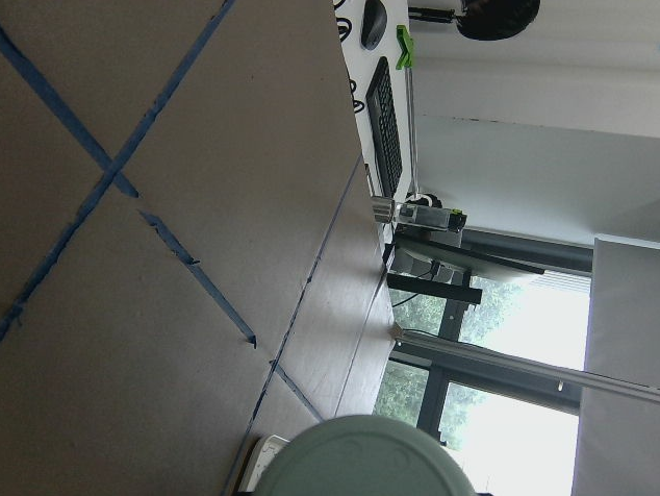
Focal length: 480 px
From the camera's viewpoint, is point [295, 75] closer in than point [112, 430]? Return a boolean.
False
Distance from camera: which is greater, point [267, 402] or point [512, 106]?
Point [512, 106].
Estimate the distance between the camera and point [348, 269]. Don't use digits.
Ninety centimetres.
Depth estimate for point [271, 340], please. Don't use digits.
Sixty-three centimetres.
Point [124, 314] — depth? Don't use digits.
Thirty-seven centimetres.
